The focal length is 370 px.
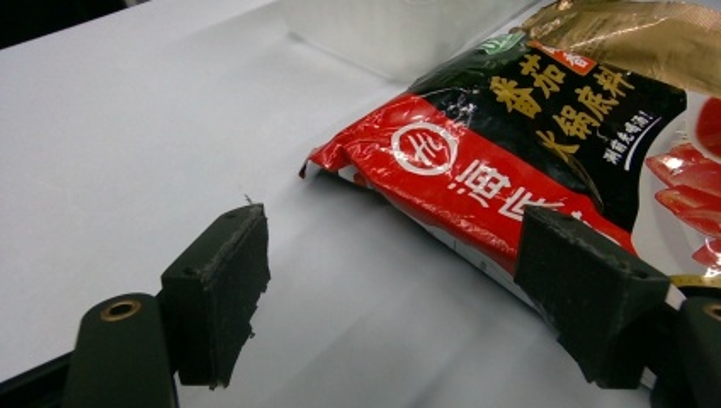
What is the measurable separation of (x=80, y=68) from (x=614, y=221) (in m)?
0.339

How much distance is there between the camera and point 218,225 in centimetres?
8.4

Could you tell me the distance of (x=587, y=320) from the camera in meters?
0.074

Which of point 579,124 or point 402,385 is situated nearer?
point 402,385

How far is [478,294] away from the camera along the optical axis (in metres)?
0.140

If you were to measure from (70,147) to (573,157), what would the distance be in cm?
25.8

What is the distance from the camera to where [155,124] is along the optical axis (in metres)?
0.218

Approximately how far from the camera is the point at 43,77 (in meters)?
0.261

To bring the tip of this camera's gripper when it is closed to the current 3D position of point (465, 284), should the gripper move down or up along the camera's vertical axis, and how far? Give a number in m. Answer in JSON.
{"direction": "down", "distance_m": 0.024}

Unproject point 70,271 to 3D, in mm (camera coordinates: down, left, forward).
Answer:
(28, 123, 156)

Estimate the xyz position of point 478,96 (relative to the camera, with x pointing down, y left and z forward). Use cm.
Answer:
(-4.7, -5.1, 16.0)

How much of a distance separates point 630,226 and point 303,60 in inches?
8.46

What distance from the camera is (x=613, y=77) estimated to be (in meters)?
0.176

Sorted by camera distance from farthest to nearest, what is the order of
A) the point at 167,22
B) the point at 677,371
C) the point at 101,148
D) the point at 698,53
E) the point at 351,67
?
the point at 167,22
the point at 351,67
the point at 101,148
the point at 698,53
the point at 677,371

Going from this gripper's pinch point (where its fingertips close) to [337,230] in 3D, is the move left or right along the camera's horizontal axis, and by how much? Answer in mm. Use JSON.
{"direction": "left", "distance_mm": 20}

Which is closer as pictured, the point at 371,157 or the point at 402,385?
the point at 402,385

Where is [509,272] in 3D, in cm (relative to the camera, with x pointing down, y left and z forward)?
(2.3, -5.0, 12.4)

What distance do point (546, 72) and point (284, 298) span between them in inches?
6.15

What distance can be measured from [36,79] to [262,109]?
0.177 meters

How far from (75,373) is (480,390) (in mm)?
111

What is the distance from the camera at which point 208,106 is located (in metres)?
0.228

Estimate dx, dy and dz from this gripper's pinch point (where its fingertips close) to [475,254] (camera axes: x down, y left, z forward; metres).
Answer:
(0.010, -0.032, 0.019)

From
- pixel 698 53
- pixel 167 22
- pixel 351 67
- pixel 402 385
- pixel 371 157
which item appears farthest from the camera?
pixel 167 22

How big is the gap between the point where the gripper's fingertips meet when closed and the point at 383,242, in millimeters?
45

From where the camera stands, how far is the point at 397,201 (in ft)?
0.460

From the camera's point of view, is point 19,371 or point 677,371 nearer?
point 677,371

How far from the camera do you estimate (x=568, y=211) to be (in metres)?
0.128
